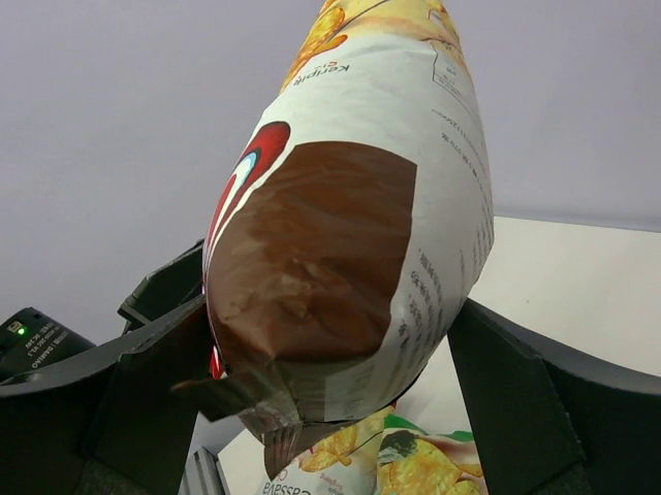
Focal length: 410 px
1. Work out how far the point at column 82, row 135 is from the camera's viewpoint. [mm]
579
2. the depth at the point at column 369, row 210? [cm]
9.7
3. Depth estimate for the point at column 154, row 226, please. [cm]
64.2
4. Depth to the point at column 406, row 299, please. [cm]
9.5
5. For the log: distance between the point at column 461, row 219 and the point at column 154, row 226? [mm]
623
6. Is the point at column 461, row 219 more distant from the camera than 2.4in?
Yes.
